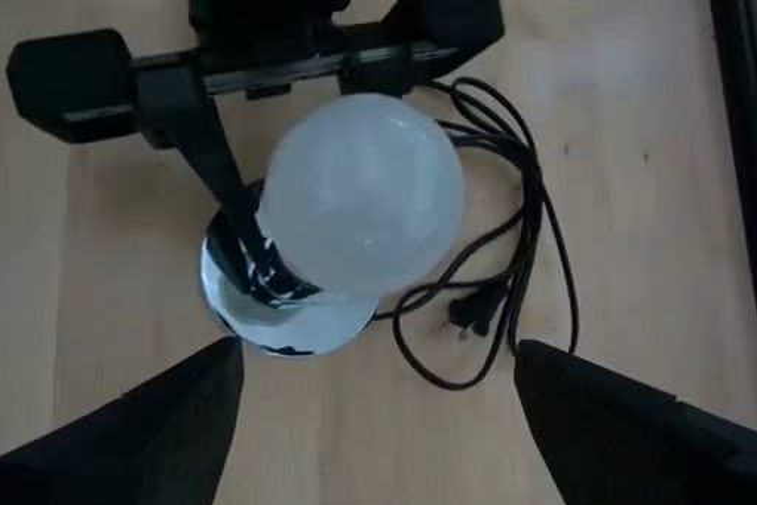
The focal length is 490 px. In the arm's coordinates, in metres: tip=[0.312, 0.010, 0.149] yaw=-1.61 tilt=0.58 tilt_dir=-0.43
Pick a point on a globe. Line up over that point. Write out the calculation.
Globe: at (362, 184)
Spot straight below the gripper: (284, 353)
Gap right in the picture ≈ 0.000 m
Gap up in the picture ≈ 0.044 m
Picture right, in the arm's axes = (cos(yaw), sin(yaw)) = (cos(-1.61), sin(-1.61)) = (-0.039, -0.999)
Picture up, in the arm's axes = (-sin(yaw), cos(yaw)) = (0.999, -0.039)
Move = gap right * picture right + gap up * picture up = 0.000 * (-0.039, -0.999) + 0.044 * (0.999, -0.039) = (0.044, -0.002) m
Goal = tip + move = (0.312, 0.010) + (0.044, -0.002) = (0.356, 0.008) m
Distance to move = sqrt(0.044^2 + (-0.002)^2) = 0.044 m
Lined up already (within 0.02 m)? 0.044 >= 0.02, so no
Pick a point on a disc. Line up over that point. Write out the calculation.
Disc: at (279, 321)
Spot straight below the gripper: (284, 353)
Gap right in the picture ≈ -0.003 m
Gap up in the picture ≈ 0.017 m
Picture right, in the arm's axes = (cos(yaw), sin(yaw)) = (cos(-1.61), sin(-1.61)) = (-0.039, -0.999)
Picture up, in the arm's axes = (-sin(yaw), cos(yaw)) = (0.999, -0.039)
Move = gap right * picture right + gap up * picture up = -0.003 * (-0.039, -0.999) + 0.017 * (0.999, -0.039) = (0.017, 0.002) m
Goal = tip + move = (0.312, 0.010) + (0.017, 0.002) = (0.329, 0.012) m
Distance to move = sqrt(0.017^2 + 0.002^2) = 0.017 m
Lined up already (within 0.02 m)? 0.017 < 0.02, so yes
